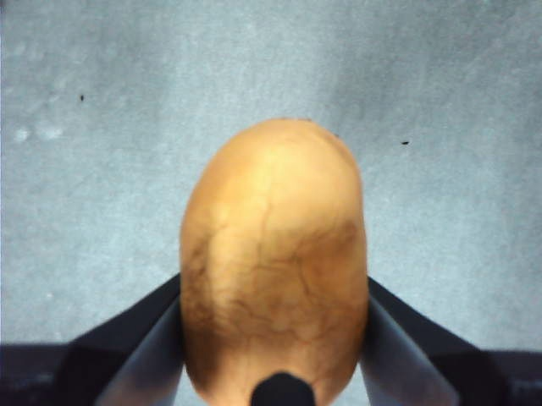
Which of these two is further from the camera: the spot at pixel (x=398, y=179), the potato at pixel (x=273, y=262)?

spot at pixel (x=398, y=179)

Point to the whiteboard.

Not found.

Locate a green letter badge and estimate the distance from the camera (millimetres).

Green letter badge not found.

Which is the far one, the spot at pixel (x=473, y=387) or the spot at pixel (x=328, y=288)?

spot at pixel (x=328, y=288)

